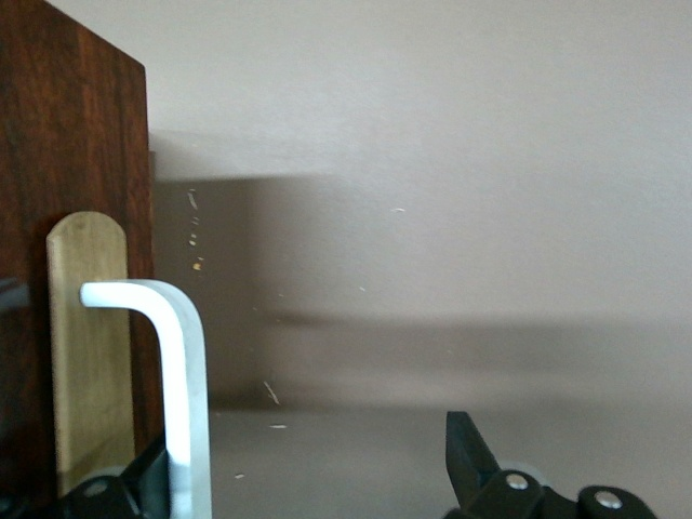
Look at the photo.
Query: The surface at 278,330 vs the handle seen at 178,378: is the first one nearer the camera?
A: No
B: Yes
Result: A: No
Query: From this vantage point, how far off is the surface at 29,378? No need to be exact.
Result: 5 in
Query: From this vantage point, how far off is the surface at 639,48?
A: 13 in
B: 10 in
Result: B: 10 in
